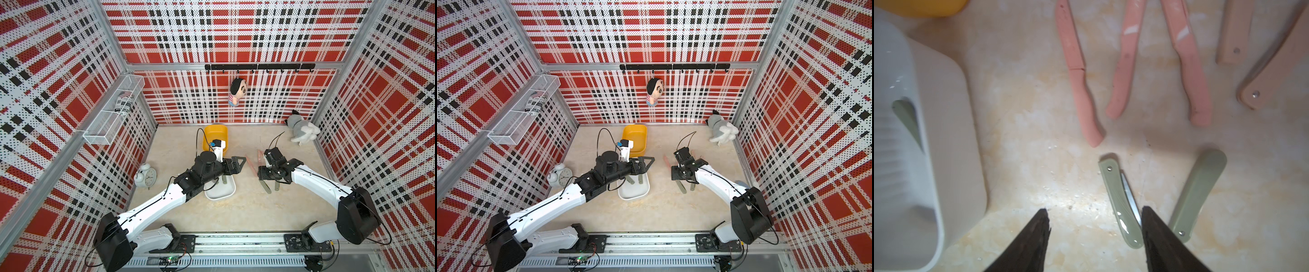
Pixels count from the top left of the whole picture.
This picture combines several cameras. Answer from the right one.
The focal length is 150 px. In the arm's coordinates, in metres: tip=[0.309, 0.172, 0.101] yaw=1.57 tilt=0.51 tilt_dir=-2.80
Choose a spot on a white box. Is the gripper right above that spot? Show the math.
White box: pixel (951, 141)
Going straight down, the gripper lands at: (1105, 182)
Gap right in the image ~ -0.168 m
Gap up in the image ~ 0.044 m
Image right, in the arm's axes = (cos(yaw), sin(yaw)) = (cos(1.57), sin(1.57)) = (0.001, 1.000)
Image up, in the arm's axes = (-sin(yaw), cos(yaw)) = (-1.000, 0.001)
Move = gap right * image right + gap up * image up = -0.168 * (0.001, 1.000) + 0.044 * (-1.000, 0.001) = (-0.044, -0.168) m
New position = tip + move = (0.309, 0.172) + (-0.044, -0.168) = (0.265, 0.004) m
Length of the move = sqrt((-0.044)**2 + (-0.168)**2) = 0.174 m
Lined up (within 0.02 m)? 0.174 >= 0.02, so no
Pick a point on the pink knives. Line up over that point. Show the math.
Pink knives: pixel (1081, 82)
Going straight down, the gripper lands at: (1105, 182)
Gap right in the image ~ -0.030 m
Gap up in the image ~ 0.111 m
Image right, in the arm's axes = (cos(yaw), sin(yaw)) = (cos(1.57), sin(1.57)) = (0.001, 1.000)
Image up, in the arm's axes = (-sin(yaw), cos(yaw)) = (-1.000, 0.001)
Move = gap right * image right + gap up * image up = -0.030 * (0.001, 1.000) + 0.111 * (-1.000, 0.001) = (-0.111, -0.030) m
New position = tip + move = (0.309, 0.172) + (-0.111, -0.030) = (0.198, 0.142) m
Length of the move = sqrt((-0.111)**2 + (-0.030)**2) = 0.115 m
Already lined up (within 0.02 m)? 0.115 >= 0.02, so no
